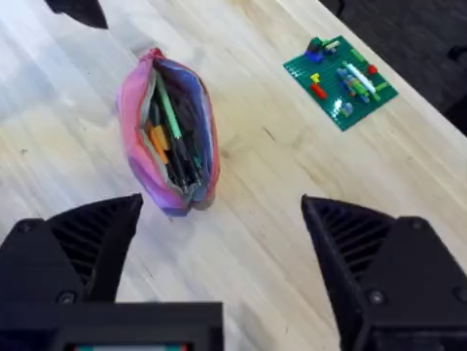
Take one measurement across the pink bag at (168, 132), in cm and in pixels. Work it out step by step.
Actual span ≈ 22.7 cm
Endpoints: (152, 48), (185, 215)
Span in pixels = √((185 - 152)² + (215 - 48)²) = 170 px
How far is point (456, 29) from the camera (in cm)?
224.3
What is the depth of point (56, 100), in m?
0.520
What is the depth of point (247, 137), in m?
0.557
